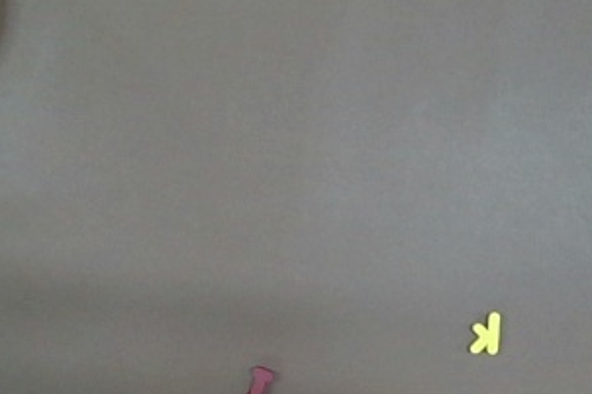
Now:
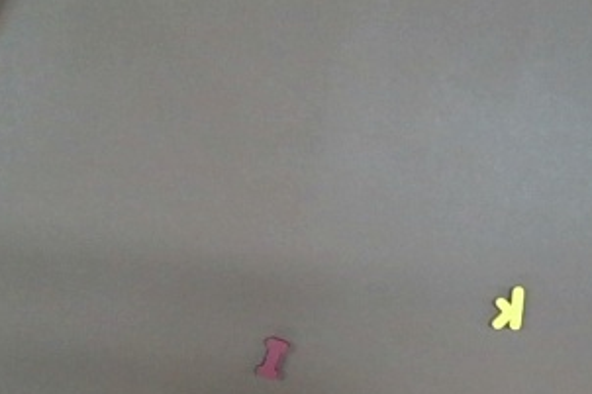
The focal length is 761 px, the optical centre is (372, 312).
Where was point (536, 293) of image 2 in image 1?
[511, 318]
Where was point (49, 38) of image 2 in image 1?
[39, 85]
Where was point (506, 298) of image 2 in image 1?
[483, 324]
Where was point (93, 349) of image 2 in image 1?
[84, 382]
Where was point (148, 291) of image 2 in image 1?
[136, 324]
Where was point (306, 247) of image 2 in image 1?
[289, 279]
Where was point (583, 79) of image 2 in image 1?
[549, 112]
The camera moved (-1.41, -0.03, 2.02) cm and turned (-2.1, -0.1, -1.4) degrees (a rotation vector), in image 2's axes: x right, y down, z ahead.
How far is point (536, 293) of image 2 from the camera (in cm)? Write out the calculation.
In image 1: (511, 318)
Lens distortion: small
Without the rotation = (511, 318) rotated by (2.1, 0.1, 1.4) degrees = (513, 294)
Parallax in x = 513 − 536 = -23 px
Pixels from centre = 513 − 372 = 141 px
Depth = (focal length × move right − pixels from centre × move ahead) ÷ parallax = (761 × (-1.41) − 141 × 2.02) ÷ (-23) = (-1073.01 − 284.82) ÷ (-23) = -1357.83 ÷ (-23) = 59.0 cm
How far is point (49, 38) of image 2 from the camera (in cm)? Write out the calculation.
In image 1: (39, 85)
Lens distortion: small
Without the rotation = (39, 85) rotated by (2.1, 0.1, 1.4) degrees = (43, 46)
Parallax in y = 46 − 38 = 8 px, too small to triangulate
Depth ≈ 56.9 cm
